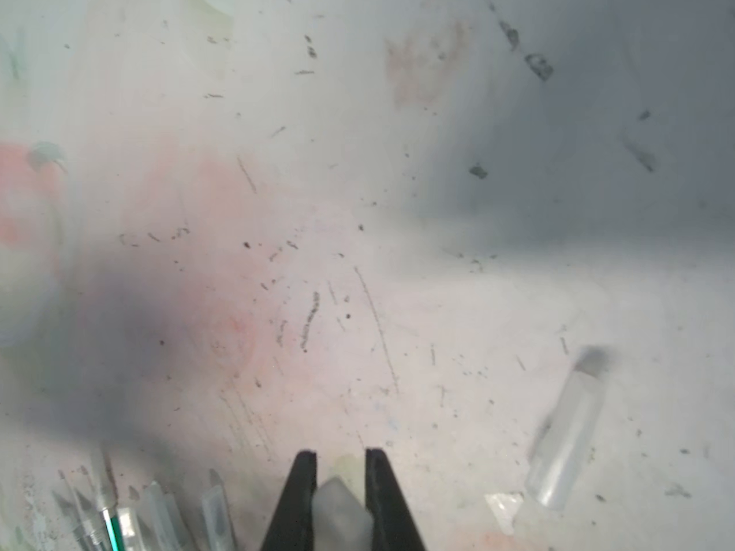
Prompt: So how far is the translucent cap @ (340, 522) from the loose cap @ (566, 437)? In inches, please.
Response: It's about 3.8 inches.

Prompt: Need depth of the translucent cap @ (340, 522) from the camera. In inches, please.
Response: 2.9 inches or so.

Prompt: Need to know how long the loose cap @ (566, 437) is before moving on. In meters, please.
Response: Roughly 0.049 meters.

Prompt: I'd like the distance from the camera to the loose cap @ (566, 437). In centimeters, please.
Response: I'd say 13.0 centimeters.

